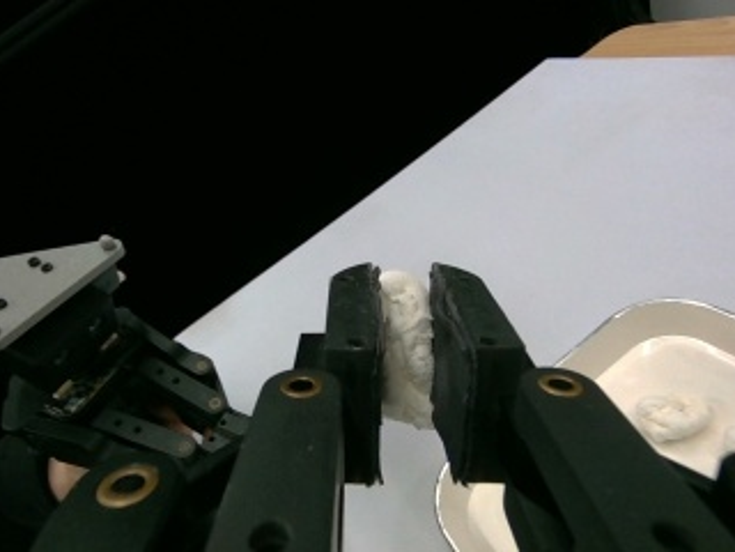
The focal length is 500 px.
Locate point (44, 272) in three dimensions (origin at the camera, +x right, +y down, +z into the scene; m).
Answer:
(-0.126, -0.001, 0.192)

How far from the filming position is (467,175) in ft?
1.469

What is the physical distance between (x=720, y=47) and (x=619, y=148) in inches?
6.20

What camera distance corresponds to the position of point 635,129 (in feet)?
1.198

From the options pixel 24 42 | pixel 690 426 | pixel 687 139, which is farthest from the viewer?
pixel 24 42

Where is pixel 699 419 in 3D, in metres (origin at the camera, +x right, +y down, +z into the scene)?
(0.124, 0.054, 0.187)

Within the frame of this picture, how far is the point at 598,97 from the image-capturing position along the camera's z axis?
0.429 m

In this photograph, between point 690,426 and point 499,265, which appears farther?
point 499,265

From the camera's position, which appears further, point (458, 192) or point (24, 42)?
point (24, 42)

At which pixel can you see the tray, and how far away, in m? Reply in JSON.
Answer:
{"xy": [678, 313], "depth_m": 0.221}

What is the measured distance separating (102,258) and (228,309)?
1.009 ft

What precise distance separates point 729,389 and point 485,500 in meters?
0.107

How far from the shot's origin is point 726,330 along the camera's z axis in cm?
20.5

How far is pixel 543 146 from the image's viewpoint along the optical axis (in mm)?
418

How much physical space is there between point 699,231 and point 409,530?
215 millimetres

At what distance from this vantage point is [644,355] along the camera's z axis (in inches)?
9.03

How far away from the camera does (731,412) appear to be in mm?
192

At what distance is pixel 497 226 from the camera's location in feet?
1.203
